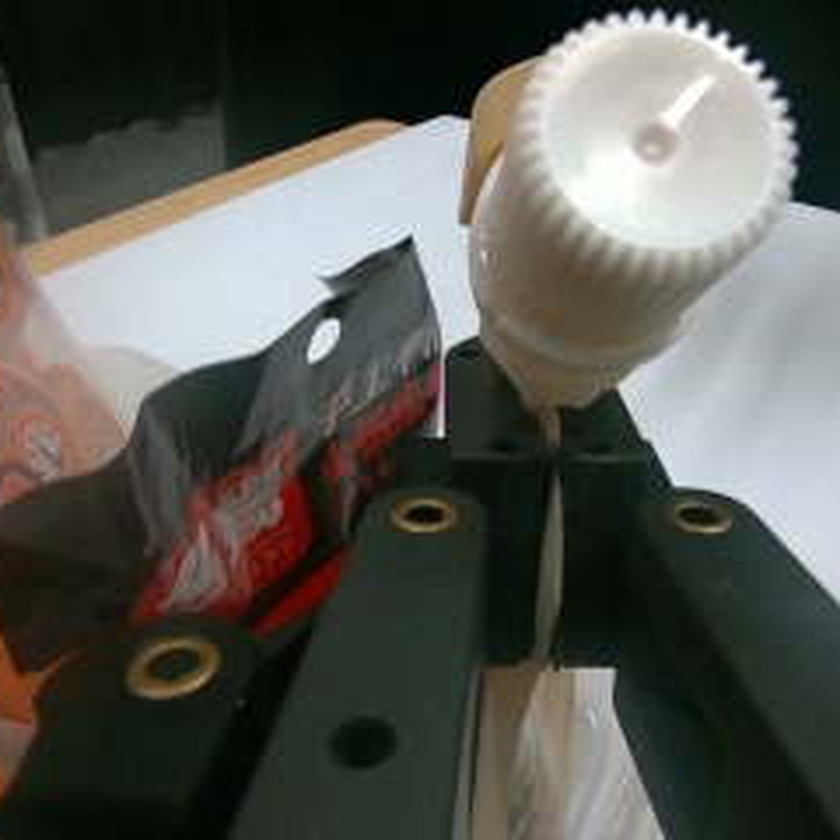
(1) Give an estimate of the overall length of the white cap near (631,166).
Solution: Roughly 1.6 in.
(2) Give me the depth of the small black packet near (246,470).
Solution: Roughly 4.6 in.
(3) Does the white cap near (631,166) fit in 0.5 in of space side to side? (Y/N)
Solution: N.
(4) What's the camera depth reading for the white cap near (631,166)?
Solution: Roughly 2.8 in.
